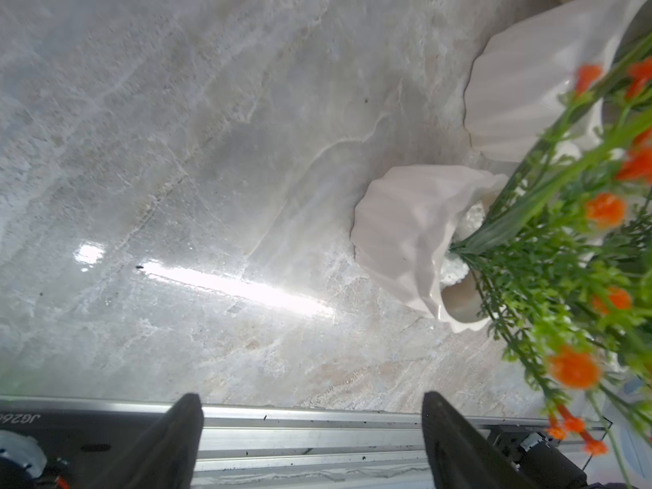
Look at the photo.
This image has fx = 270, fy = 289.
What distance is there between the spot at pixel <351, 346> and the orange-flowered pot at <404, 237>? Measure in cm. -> It's about 12.2 centimetres.
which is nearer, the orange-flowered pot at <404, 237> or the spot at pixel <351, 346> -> Should be the orange-flowered pot at <404, 237>.
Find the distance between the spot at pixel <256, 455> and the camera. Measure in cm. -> The depth is 22.9 centimetres.
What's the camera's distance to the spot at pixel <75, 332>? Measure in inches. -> 5.9 inches or so.
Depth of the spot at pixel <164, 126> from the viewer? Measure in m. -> Approximately 0.141 metres.
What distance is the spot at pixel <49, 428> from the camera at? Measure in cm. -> 15.2 centimetres or so.
